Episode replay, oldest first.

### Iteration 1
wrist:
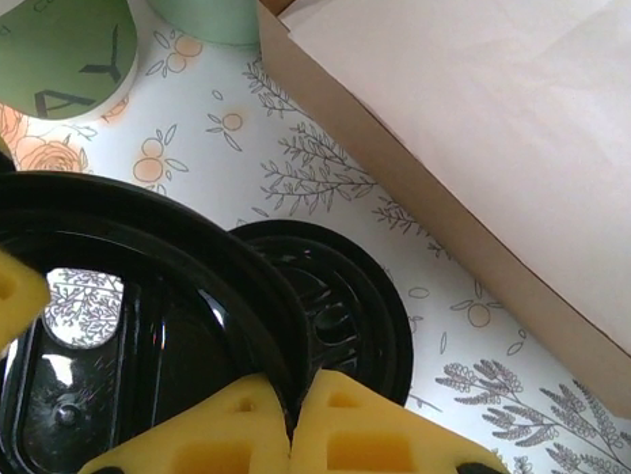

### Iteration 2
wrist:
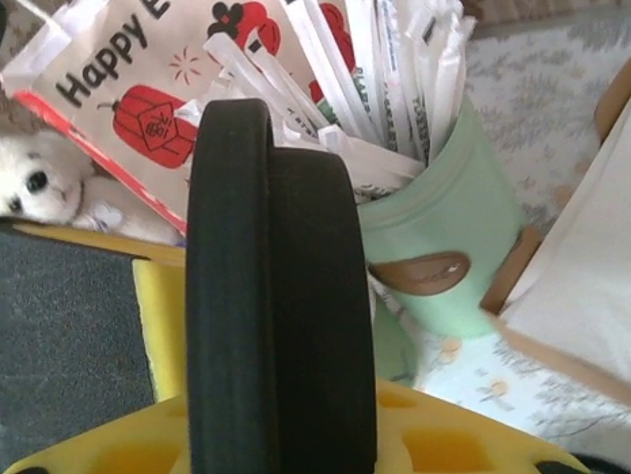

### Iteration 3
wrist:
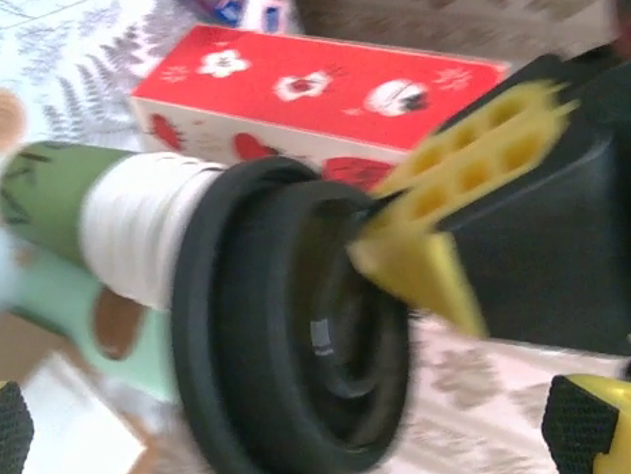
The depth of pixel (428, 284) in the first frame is 22.4 cm.
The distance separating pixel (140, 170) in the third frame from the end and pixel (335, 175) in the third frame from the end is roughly 8.5 cm.
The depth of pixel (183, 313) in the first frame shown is 10.7 cm.
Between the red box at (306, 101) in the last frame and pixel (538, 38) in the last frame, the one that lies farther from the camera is pixel (538, 38) in the last frame.
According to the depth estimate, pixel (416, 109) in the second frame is 26.8 cm from the camera.
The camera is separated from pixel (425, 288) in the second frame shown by 31.0 cm.
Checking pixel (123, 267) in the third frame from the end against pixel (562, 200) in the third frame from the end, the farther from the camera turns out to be pixel (562, 200) in the third frame from the end.
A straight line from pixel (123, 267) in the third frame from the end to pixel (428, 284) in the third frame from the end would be 14.9 cm long.
